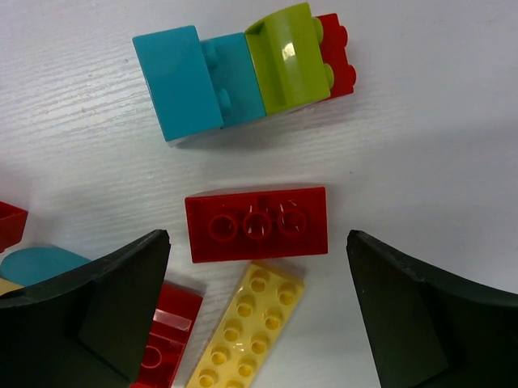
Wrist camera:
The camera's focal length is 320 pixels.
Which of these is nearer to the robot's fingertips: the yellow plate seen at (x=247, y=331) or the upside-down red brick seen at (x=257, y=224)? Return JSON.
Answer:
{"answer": "upside-down red brick"}
